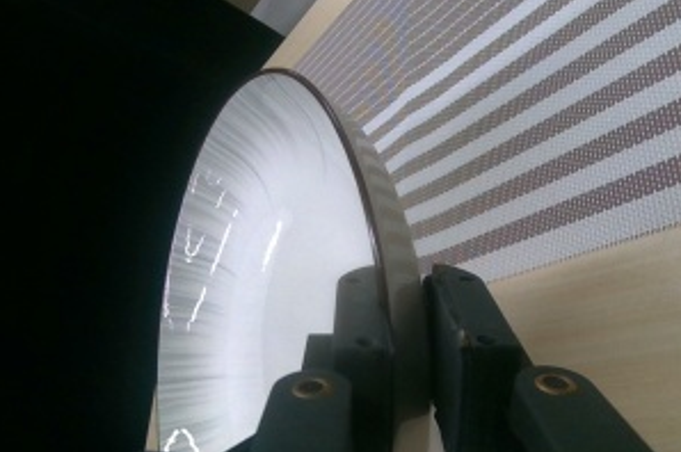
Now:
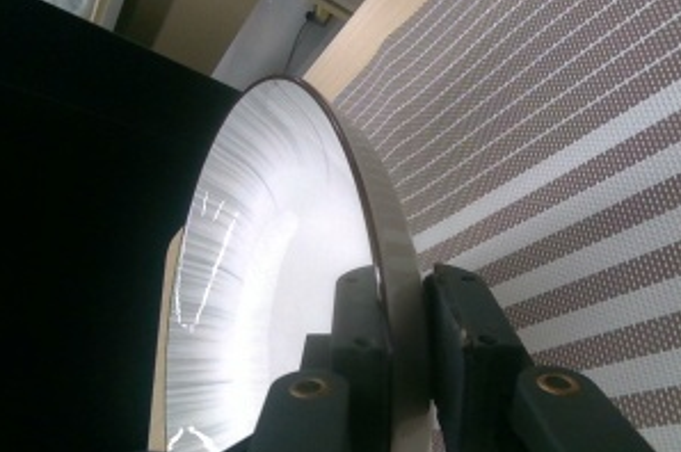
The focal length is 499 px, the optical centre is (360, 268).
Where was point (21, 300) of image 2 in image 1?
[53, 212]
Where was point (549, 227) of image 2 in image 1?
[519, 51]
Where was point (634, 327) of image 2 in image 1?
[569, 109]
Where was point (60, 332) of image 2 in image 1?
[87, 246]
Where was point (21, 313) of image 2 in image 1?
[53, 224]
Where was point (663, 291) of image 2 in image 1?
[593, 78]
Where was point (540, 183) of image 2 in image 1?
[517, 20]
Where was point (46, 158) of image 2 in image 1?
[85, 80]
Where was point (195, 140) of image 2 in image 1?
[227, 75]
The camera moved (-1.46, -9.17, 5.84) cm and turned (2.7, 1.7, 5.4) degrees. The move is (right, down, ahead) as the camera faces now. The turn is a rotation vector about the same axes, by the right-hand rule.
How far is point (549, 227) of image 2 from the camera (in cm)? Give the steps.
In image 1: (519, 51)
Lens distortion: small
Corrected for the turn = (519, 51) rotated by (-2.7, -1.7, -5.4) degrees = (481, 67)
Parallax in y = 67 − 227 = -160 px
Pixels from centre = 67 − 268 = -201 px
Depth = (focal length × move down − pixels from centre × move ahead) / parallax = (499 × (-9.17) − (-201) × 5.84) / (-160) = (-4575.83 − (-1173.84)) / (-160) = -3401.99 / (-160) = 21.3 cm
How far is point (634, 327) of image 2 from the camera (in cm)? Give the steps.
In image 1: (569, 109)
Lens distortion: small
Corrected for the turn = (569, 109) rotated by (-2.7, -1.7, -5.4) degrees = (535, 118)
Parallax in y = 118 − 327 = -209 px
Pixels from centre = 118 − 268 = -150 px
Depth = (focal length × move down − pixels from centre × move ahead) / parallax = (499 × (-9.17) − (-150) × 5.84) / (-209) = (-4575.83 − (-876)) / (-209) = -3699.83 / (-209) = 17.7 cm
